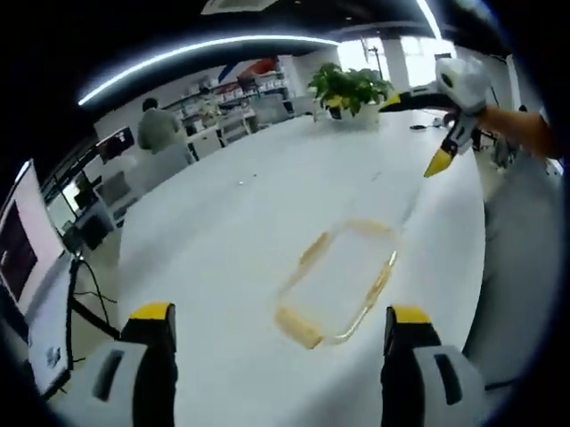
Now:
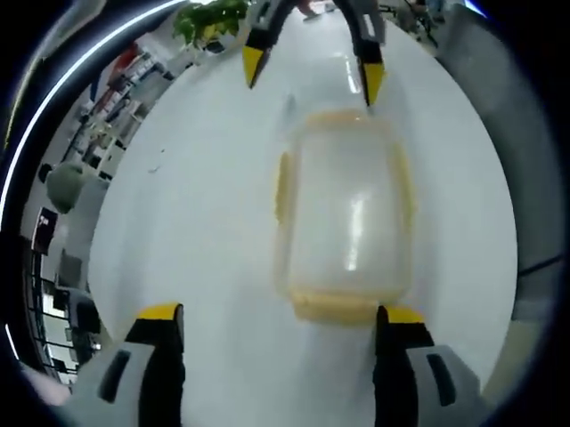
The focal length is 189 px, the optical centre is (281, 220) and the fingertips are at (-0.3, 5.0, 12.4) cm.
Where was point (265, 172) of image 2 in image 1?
[309, 235]
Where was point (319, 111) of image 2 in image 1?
[364, 217]
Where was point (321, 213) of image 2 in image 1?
[324, 275]
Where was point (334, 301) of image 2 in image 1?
[299, 319]
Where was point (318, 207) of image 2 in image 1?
[324, 271]
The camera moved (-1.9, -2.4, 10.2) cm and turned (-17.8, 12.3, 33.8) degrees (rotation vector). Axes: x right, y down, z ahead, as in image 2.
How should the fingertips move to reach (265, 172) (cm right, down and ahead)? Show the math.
In image 1: (309, 235)
Lens distortion: small
Without the rotation = (309, 235) rotated by (17.8, -12.3, -33.8) degrees = (257, 172)
Shift in x = 257 - 265 = -8 px, too small to triangulate
Estimated depth: about 19.6 cm
Right of the camera: about -1.7 cm
Down from the camera: about -5.2 cm
Offset = (right, down, depth) - fingertips = (-1.7, -5.2, 19.6) - (-0.3, 5.0, 12.4) = (-1.4, -10.2, 7.2) cm
If I closed now, would that point be between the fingertips? no
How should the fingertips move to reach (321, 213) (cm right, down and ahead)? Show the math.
In image 1: (324, 275)
Lens distortion: too large to triangulate
Estimated depth: about 15.7 cm
Right of the camera = (x - centre x) * depth / focal length = (321 - 281) * 15.7 / 189 = 3.3 cm
Down from the camera = (y - centre y) * depth / focal length = (213 - 220) * 15.7 / 189 = -0.6 cm
Offset = (right, down, depth) - fingertips = (3.3, -0.6, 15.7) - (-0.3, 5.0, 12.4) = (3.6, -5.6, 3.3) cm
If I closed now, would that point be between the fingertips? no
